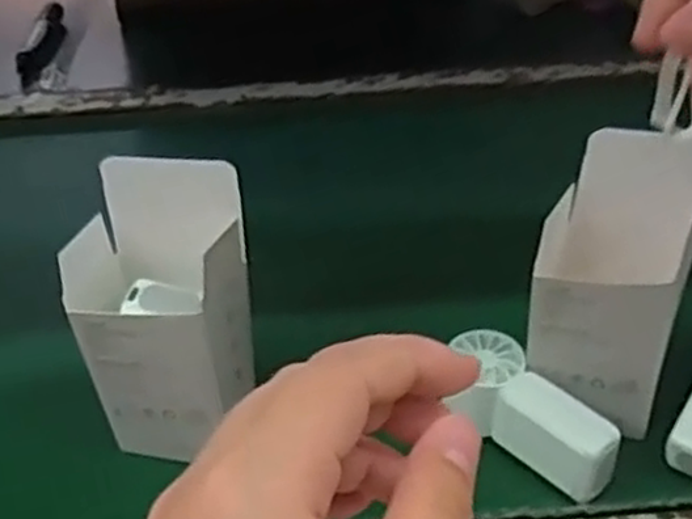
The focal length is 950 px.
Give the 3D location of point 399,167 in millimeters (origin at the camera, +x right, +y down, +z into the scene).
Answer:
(50, -87, 888)

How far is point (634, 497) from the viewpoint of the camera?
452mm

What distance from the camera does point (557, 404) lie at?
17.57 inches

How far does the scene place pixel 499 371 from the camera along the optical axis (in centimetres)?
45.8

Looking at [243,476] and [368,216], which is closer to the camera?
[243,476]

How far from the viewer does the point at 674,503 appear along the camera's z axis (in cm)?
44.9

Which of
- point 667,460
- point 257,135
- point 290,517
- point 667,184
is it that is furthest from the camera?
point 257,135

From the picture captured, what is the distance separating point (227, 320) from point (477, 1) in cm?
55.3

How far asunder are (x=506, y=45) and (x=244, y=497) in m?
0.775

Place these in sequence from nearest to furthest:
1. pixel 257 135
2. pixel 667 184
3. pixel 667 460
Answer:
1. pixel 667 184
2. pixel 667 460
3. pixel 257 135

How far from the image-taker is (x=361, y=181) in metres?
0.896

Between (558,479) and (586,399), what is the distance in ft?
0.136

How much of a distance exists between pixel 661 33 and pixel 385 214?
61.6cm

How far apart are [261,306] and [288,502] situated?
0.748 metres

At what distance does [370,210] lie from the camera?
2.977 feet

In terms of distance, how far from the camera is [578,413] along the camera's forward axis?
17.46 inches

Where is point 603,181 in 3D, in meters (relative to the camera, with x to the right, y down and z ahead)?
(0.114, -0.034, 0.416)

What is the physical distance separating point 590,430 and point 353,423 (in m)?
0.270

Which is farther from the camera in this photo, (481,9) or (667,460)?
(481,9)

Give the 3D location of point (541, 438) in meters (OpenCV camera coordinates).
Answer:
(0.091, 0.083, 0.440)

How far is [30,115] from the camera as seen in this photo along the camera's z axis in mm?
758

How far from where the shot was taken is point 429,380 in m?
0.215

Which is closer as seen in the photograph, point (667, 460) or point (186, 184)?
point (186, 184)
